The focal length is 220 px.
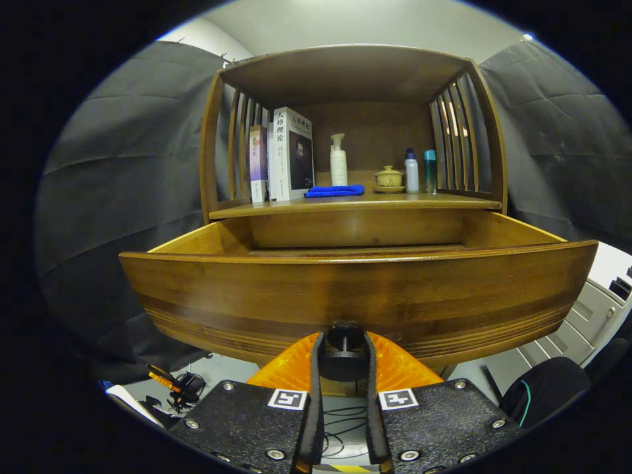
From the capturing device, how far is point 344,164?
21.55 inches

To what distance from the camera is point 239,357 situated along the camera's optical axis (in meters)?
0.174

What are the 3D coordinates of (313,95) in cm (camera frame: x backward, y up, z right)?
(-52.4, 49.6, -2.6)

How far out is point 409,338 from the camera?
0.465 feet

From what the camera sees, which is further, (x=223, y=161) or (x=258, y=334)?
(x=223, y=161)

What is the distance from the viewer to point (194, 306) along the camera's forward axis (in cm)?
17.1

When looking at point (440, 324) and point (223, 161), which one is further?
point (223, 161)

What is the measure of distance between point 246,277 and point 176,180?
0.995m

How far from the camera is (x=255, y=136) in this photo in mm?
491

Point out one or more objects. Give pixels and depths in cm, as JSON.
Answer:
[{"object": "blue cloth", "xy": [335, 191], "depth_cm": 51.7}, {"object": "drawer", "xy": [358, 290], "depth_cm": 13.7}, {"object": "countertop", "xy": [378, 203], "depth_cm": 31.7}, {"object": "cabinet", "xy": [350, 131], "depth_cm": 60.7}]

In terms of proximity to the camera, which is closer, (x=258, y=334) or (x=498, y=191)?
(x=258, y=334)

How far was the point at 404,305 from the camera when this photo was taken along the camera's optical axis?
0.442 ft

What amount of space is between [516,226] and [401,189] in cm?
34.6

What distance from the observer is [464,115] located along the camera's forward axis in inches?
12.41

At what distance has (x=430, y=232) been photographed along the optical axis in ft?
1.334

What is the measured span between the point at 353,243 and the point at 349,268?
31.9 centimetres

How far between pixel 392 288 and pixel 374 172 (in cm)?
58.6

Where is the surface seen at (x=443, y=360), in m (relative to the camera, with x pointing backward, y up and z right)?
(-0.139, -0.129, 0.112)
